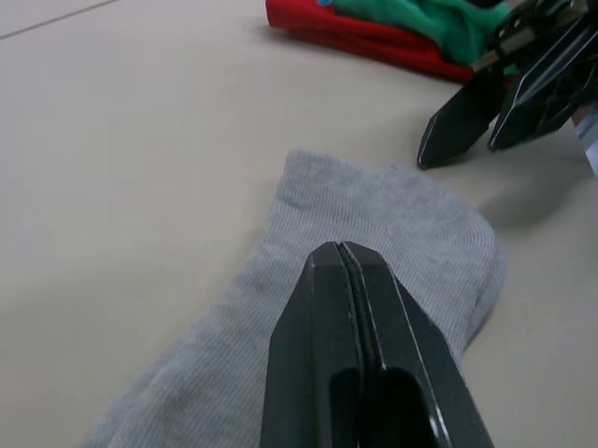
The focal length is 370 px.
1. in the picture how much farther away the surface at 455,99 is than the socks at 392,214
(in centimeters)
7.3 cm
2. I'm trying to figure out if the surface at 507,66 or the surface at 391,245 is closer to the camera. Which?
the surface at 391,245
3. The surface at 92,419 — depth, in centimeters?
8.8 cm
4. Depth of the surface at 536,202 from the viewer, in centimeters?
19.8 cm
